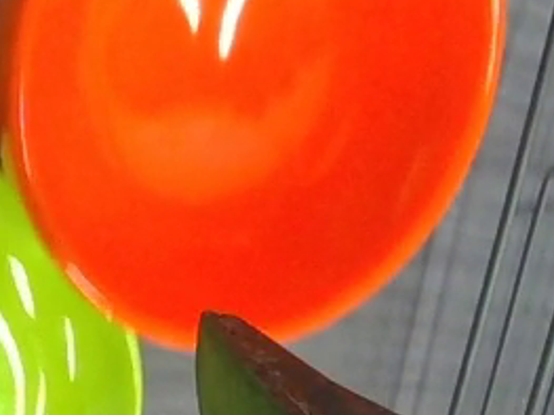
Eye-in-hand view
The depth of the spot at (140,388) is 23.0 cm.
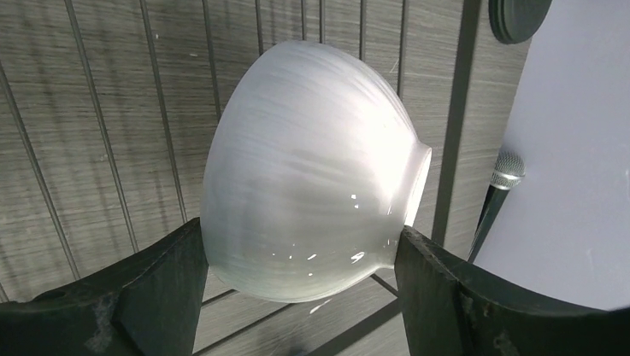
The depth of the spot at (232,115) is 12.2 cm.
